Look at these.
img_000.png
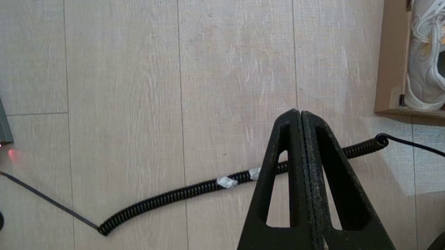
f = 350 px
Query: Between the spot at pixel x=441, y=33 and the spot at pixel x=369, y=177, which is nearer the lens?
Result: The spot at pixel x=441, y=33 sits closer.
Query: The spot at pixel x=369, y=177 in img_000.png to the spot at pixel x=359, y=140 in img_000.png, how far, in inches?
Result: About 2.7 in.
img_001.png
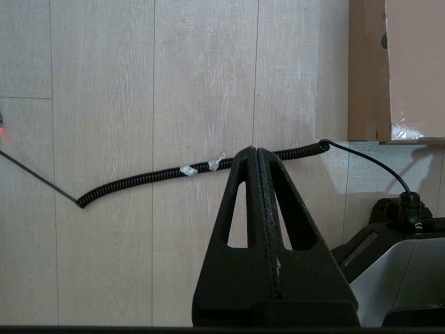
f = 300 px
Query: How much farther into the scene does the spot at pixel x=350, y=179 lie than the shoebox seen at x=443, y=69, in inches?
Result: I'd say 6.4 in.
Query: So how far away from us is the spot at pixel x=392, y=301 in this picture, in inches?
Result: I'd estimate 15.5 in.
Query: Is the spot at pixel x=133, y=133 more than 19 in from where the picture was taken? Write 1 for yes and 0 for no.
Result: 1
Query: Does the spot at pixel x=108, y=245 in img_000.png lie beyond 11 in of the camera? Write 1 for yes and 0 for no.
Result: 1
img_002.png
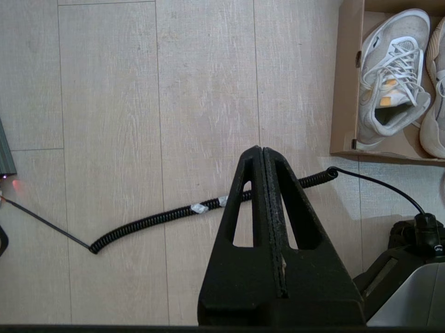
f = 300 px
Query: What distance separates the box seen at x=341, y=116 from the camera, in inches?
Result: The box seen at x=341, y=116 sits about 22.9 in away.
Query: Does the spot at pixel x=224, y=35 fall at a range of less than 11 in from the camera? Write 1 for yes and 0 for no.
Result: 0
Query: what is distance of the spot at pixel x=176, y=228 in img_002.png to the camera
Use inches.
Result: About 25.2 in.
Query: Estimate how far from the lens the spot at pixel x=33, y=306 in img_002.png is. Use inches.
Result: Somewhere near 25.7 in.
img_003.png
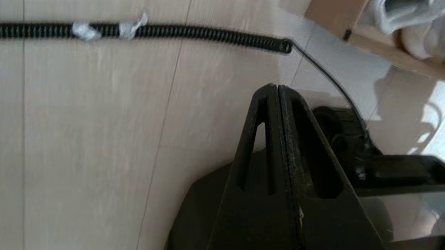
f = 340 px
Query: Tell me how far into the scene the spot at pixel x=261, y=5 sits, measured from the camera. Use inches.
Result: Estimated at 20.3 in.
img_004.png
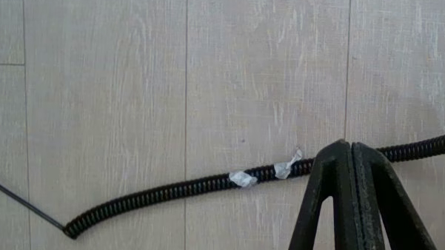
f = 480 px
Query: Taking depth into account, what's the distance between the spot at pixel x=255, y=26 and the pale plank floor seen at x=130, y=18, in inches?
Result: They're about 6.3 in apart.
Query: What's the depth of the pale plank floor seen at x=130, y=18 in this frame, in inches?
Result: Roughly 26.1 in from the viewpoint.
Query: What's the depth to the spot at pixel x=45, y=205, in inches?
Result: Somewhere near 26.8 in.
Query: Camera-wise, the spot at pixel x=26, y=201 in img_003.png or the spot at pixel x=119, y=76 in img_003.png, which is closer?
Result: The spot at pixel x=119, y=76 in img_003.png.
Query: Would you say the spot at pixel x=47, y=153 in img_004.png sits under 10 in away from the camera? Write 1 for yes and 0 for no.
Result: 0
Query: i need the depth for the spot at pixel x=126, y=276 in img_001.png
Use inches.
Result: Estimated at 26.2 in.
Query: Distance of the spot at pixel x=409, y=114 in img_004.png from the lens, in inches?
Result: I'd estimate 24.1 in.
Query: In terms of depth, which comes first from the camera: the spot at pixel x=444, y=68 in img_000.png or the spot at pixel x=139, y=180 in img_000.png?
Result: The spot at pixel x=444, y=68 in img_000.png is the nearer one.
